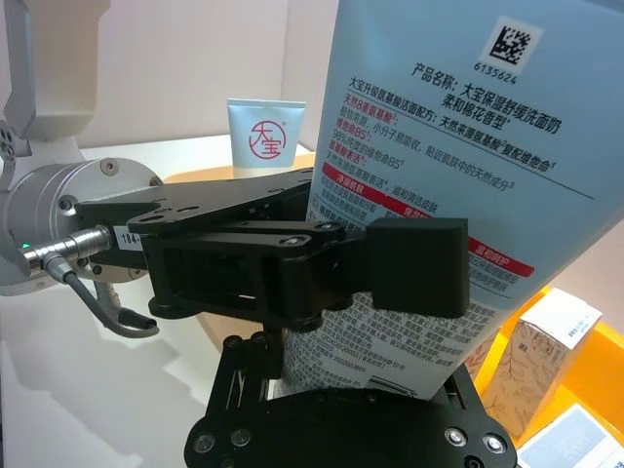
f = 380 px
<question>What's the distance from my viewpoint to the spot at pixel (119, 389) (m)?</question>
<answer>0.295 m</answer>
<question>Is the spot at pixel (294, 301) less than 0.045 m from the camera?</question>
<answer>nope</answer>
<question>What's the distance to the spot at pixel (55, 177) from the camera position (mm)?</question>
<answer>166 mm</answer>
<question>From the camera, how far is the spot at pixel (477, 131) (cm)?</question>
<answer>6.8 cm</answer>
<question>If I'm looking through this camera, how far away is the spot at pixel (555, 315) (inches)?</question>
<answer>10.5 in</answer>
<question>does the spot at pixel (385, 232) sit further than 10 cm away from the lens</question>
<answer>nope</answer>
